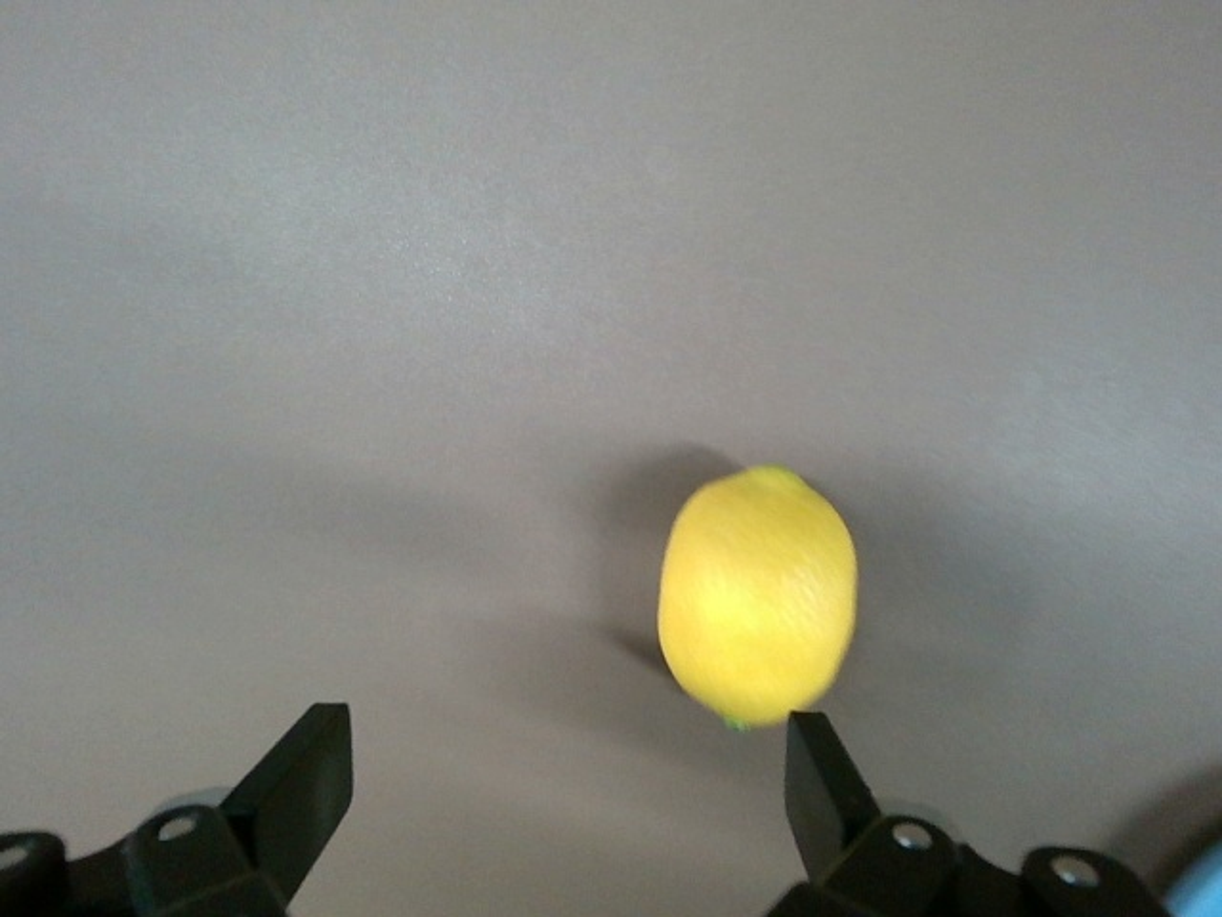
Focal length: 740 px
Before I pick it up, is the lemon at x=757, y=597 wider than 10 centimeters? No
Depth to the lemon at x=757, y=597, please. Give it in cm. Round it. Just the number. 22
